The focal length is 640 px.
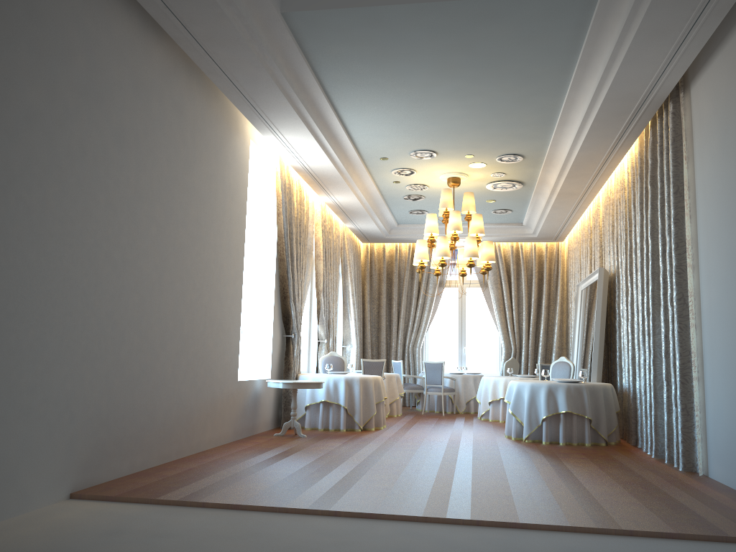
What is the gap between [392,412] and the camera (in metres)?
12.6

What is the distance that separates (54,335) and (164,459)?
2.20 m

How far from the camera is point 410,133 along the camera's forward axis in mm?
9138

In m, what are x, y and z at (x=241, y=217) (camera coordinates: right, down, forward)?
(-1.68, -0.78, 8.45)

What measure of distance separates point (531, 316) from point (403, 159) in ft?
22.0

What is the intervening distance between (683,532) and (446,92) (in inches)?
212

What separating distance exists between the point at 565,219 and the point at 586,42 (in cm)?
712

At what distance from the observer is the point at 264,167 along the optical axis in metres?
10.0

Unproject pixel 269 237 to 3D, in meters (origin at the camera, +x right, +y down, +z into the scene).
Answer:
(-1.55, -0.60, 10.00)

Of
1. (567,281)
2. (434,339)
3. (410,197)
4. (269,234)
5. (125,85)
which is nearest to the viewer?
(125,85)

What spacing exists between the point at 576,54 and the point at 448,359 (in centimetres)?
1649

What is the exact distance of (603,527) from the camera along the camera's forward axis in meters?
4.28

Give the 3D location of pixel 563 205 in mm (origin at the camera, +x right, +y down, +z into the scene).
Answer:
(3659, -1328, 11952)

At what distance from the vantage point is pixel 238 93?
7287 millimetres

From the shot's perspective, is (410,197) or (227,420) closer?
(227,420)

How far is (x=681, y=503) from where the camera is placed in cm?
510

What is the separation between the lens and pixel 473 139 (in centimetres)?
933

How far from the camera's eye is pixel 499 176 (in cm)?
1109

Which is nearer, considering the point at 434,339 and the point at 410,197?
the point at 410,197

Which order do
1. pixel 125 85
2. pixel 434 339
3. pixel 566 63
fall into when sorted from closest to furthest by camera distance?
pixel 125 85
pixel 566 63
pixel 434 339

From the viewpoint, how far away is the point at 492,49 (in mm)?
6641

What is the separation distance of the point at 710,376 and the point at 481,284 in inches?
374

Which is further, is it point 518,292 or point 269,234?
point 518,292
